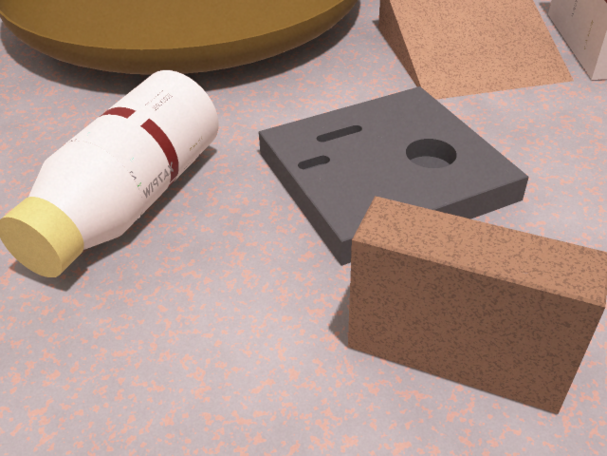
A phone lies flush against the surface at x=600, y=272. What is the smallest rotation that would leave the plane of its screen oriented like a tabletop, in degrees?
0
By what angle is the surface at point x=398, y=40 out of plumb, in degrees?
1
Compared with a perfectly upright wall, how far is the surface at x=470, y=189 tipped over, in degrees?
89
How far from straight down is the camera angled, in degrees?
48
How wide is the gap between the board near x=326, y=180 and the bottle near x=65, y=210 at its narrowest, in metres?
0.02
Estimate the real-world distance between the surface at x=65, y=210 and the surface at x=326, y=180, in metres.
0.11
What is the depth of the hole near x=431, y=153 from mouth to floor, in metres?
0.01
